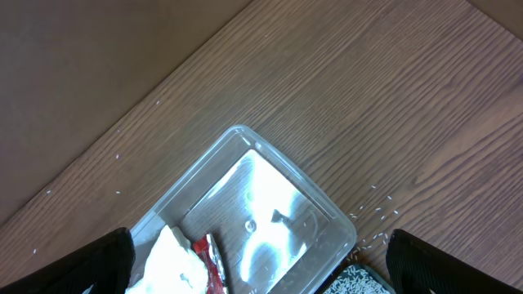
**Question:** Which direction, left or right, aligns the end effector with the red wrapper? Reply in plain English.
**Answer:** The red wrapper? left.

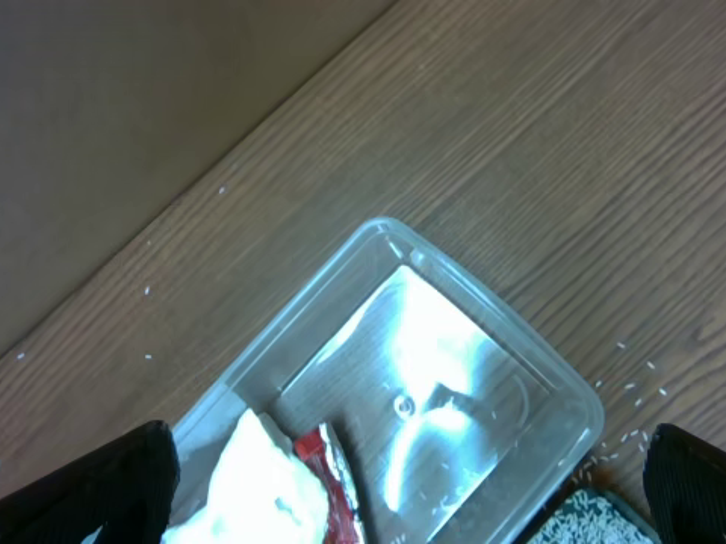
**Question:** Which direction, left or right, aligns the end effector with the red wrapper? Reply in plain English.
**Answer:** The red wrapper? left.

